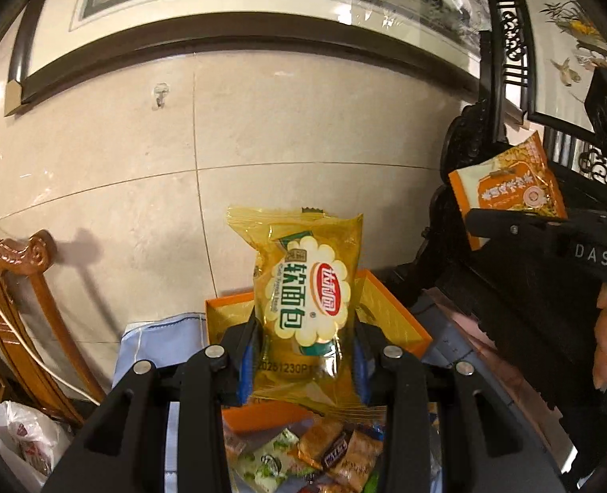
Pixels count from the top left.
- Need the farther of point (227, 64) and point (397, 305) from the camera. Tell me briefly.
- That's point (397, 305).
- Is the yellow soft-bread packet at (307, 298) more distant from the camera than 5 cm?
- yes
- Compute the depth of the orange box at (390, 302) in camera coordinates. Tell me briefly.
- The camera is 43.8 cm from the orange box at (390, 302).
- Is point (105, 328) farther from the camera than point (384, 354), or is it the other way around? Tell me briefly.
- I'd go with point (105, 328).
- Need to know how much deeper point (319, 455) is than point (301, 303). Tell me briefly.
- 15.6 cm, approximately.
- camera to point (170, 177) distance pls
Tell me briefly.
- Somewhere near 35.4 cm.
- Determine the distance from the yellow soft-bread packet at (307, 298) to the orange box at (390, 302). Tell me briefly.
- I'd say 38.9 cm.
